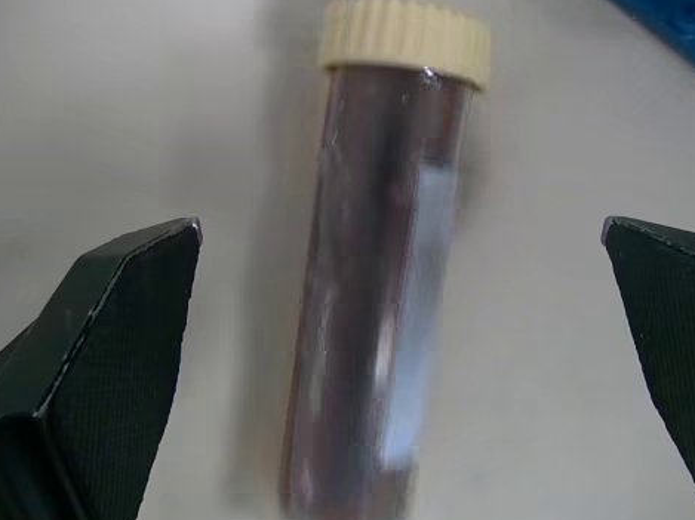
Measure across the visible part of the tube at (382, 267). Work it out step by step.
Physical size: about 2.8 cm
Opposite edges: (307, 260), (444, 273)
Size in pixels = sqrt((444 - 307)^2 + (273 - 260)^2) = 138 px
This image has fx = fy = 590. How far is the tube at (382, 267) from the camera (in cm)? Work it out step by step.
Distance = focal length * physical size / size in pixels = 590 * 2.8 / 138 = 12.0 cm
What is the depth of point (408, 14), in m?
0.110
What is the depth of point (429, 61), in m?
0.109
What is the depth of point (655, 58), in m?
0.135
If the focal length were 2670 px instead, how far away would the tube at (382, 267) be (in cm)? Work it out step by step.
Distance = focal length * physical size / size in pixels = 2670 * 2.8 / 138 = 54.2 cm
